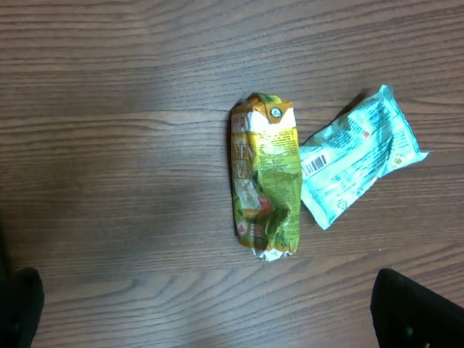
**Sideways, where's the teal packet at (365, 146) compared to the fingertips?
Options: 154 mm right | 154 mm left**
154 mm right

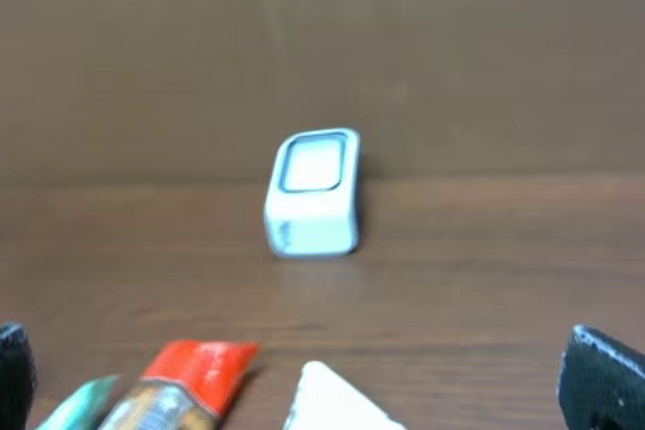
**Sideways, where's the packet at (158, 425) compared to the fingertips?
Options: 94 mm left | 94 mm right**
94 mm left

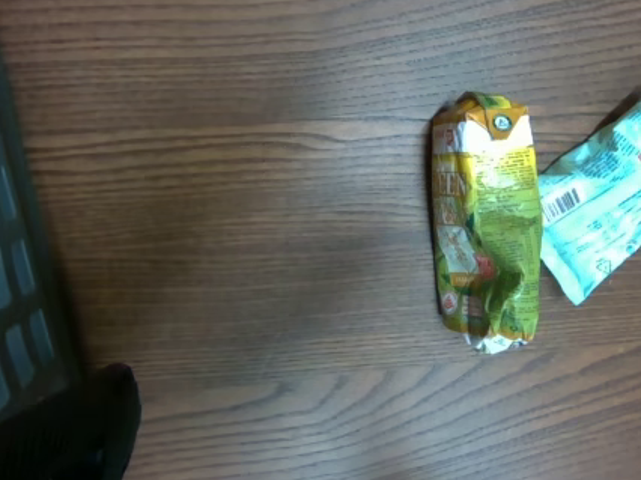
**Sideways, where's the barcode at (563, 203) compared to the fingertips?
Options: 106 mm left | 106 mm right**
106 mm right

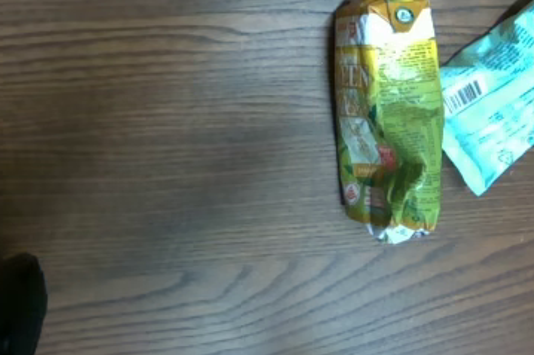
**Sideways, where's the barcode at (469, 94) compared to the fingertips?
Options: 109 mm right | 109 mm left**
109 mm right

